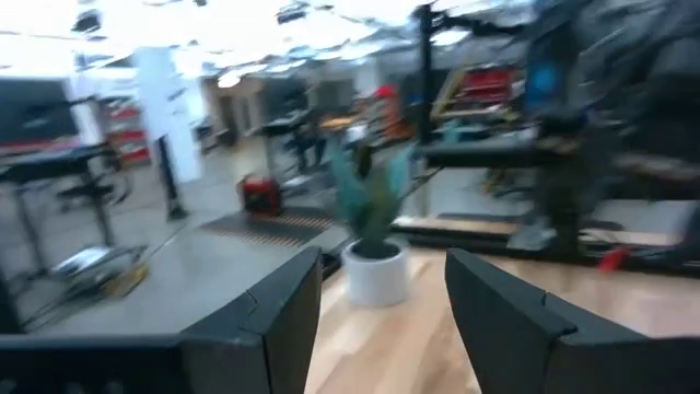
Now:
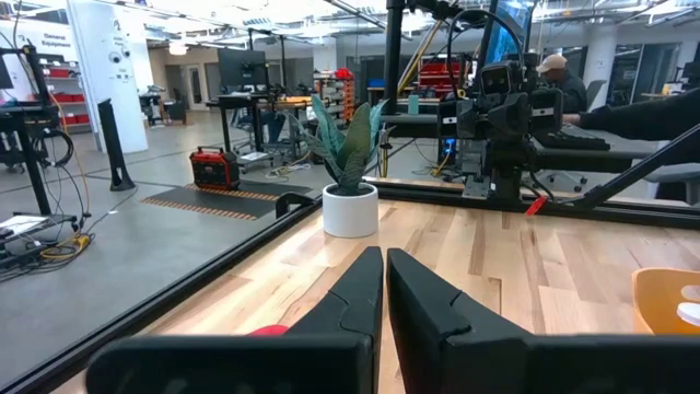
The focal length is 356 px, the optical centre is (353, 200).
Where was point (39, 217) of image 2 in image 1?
[103, 250]
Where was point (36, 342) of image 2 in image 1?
hidden
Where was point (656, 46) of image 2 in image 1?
out of view
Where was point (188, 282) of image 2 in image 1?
out of view
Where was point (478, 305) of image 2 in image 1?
on the gripper
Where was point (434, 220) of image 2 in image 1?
hidden
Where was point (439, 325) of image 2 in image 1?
on the gripper
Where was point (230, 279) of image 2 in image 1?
out of view
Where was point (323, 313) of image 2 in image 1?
on the gripper
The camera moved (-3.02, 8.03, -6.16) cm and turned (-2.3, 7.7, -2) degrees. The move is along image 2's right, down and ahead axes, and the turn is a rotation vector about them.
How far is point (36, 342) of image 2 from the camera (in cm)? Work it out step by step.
Same point in image 1: hidden, so can't triangulate
Depth ≈ 151.1 cm
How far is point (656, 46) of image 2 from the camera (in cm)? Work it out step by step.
Same point in image 1: out of view, so can't triangulate
Depth ≈ 360.1 cm
